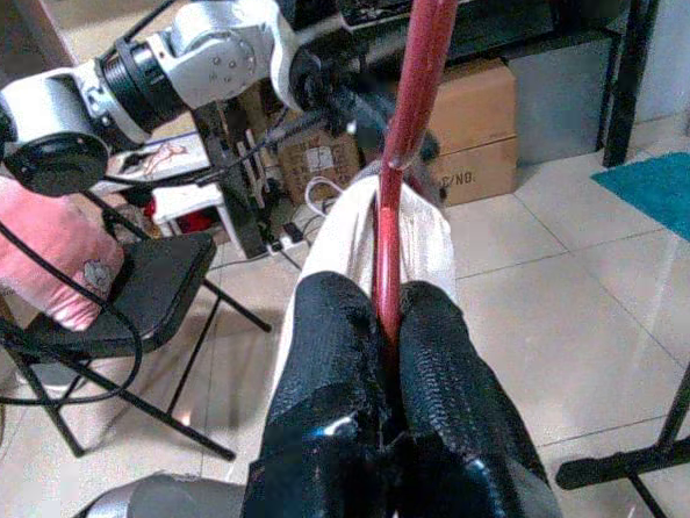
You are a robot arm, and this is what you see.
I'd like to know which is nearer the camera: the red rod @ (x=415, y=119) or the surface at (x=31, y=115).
The red rod @ (x=415, y=119)

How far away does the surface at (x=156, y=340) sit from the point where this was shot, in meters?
0.892 meters

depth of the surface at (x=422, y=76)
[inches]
2.7 inches

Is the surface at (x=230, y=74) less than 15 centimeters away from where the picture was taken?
No

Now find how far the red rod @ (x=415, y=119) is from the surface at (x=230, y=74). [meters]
0.276 meters

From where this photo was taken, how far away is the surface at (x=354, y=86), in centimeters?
27.4 centimeters

